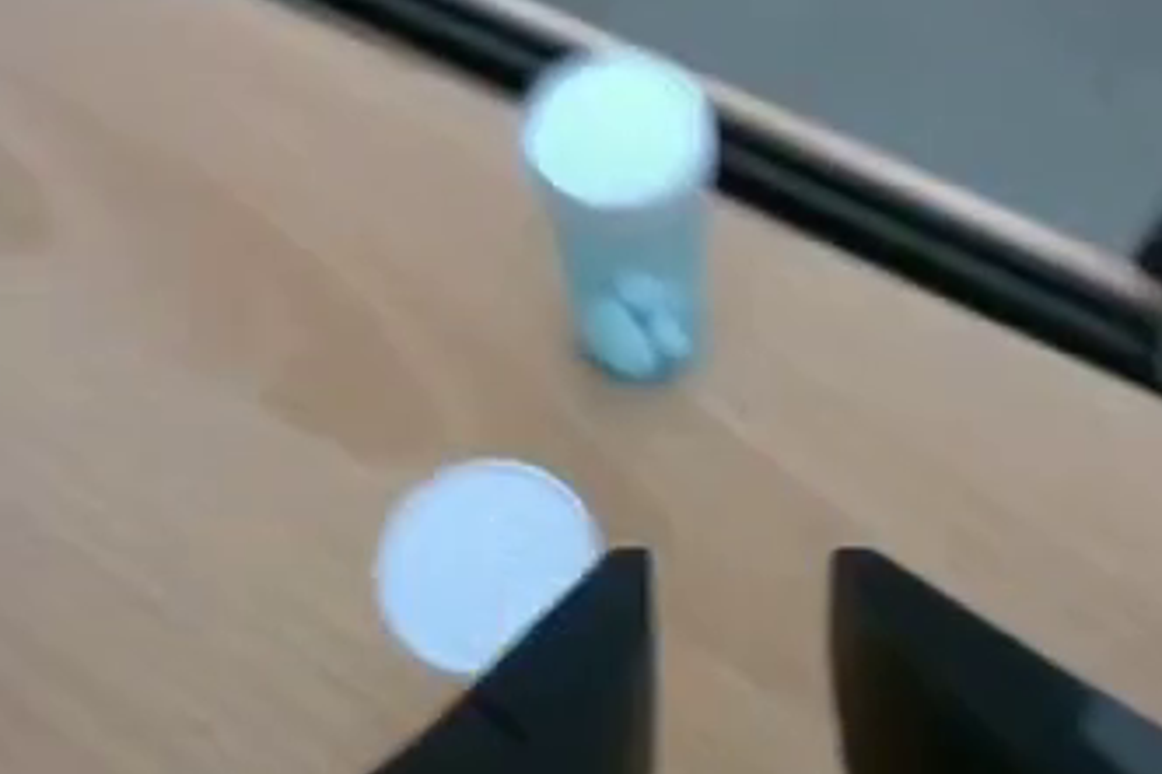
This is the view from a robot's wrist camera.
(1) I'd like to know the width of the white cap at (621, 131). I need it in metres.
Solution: roughly 0.027 m
